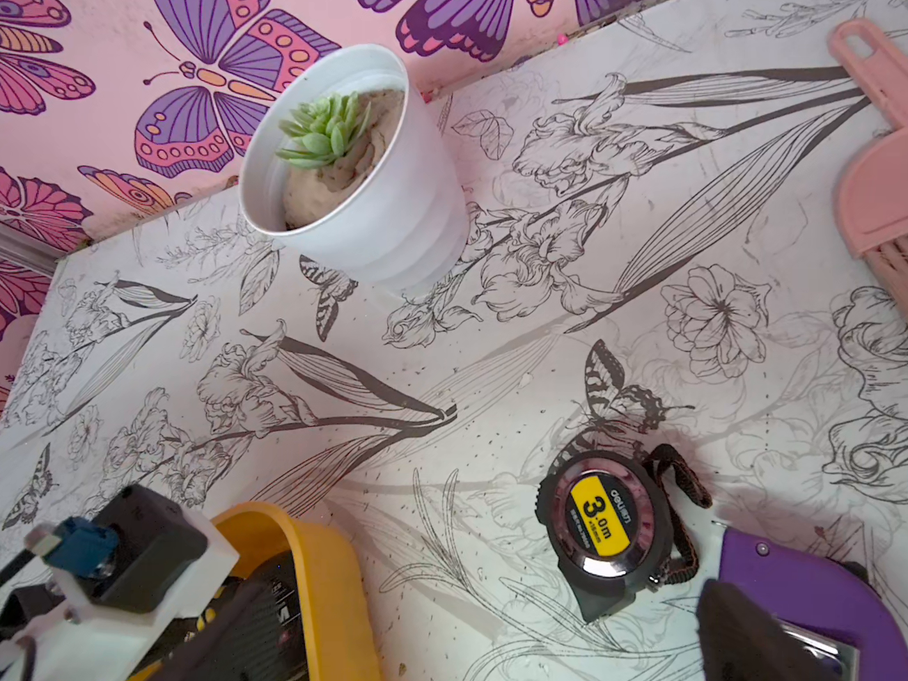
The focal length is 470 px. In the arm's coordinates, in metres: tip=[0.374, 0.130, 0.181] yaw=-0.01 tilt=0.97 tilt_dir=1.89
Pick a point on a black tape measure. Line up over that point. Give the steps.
Black tape measure: pixel (607, 517)
Where the gripper would land: (616, 596)
Offset right in the image ≈ 0.000 m
Offset up in the image ≈ 0.030 m
Image right, in the arm's axes = (cos(yaw), sin(yaw)) = (cos(-0.01), sin(-0.01)) = (1.000, -0.010)
Image up, in the arm's axes = (-sin(yaw), cos(yaw)) = (0.010, 1.000)
Move = offset right × image right + offset up × image up = 0.000 × (1.000, -0.010) + 0.030 × (0.010, 1.000) = (0.000, 0.030) m
New position = tip + move = (0.374, 0.130) + (0.000, 0.030) = (0.374, 0.160) m
Distance to move = √(0.000² + 0.030²) = 0.030 m
Lined up to begin with (within 0.02 m)? 0.030 ≥ 0.02, so no
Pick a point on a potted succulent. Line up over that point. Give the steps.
Potted succulent: pixel (389, 194)
Where the gripper would land: (616, 596)
Offset right in the image ≈ -0.091 m
Offset up in the image ≈ 0.185 m
Image right, in the arm's axes = (cos(yaw), sin(yaw)) = (cos(-0.01), sin(-0.01)) = (1.000, -0.010)
Image up, in the arm's axes = (-sin(yaw), cos(yaw)) = (0.010, 1.000)
Move = offset right × image right + offset up × image up = -0.091 × (1.000, -0.010) + 0.185 × (0.010, 1.000) = (-0.089, 0.186) m
New position = tip + move = (0.374, 0.130) + (-0.089, 0.186) = (0.285, 0.316) m
Distance to move = √((-0.089)² + 0.186²) = 0.206 m
Lined up to begin with (within 0.02 m)? 0.206 ≥ 0.02, so no
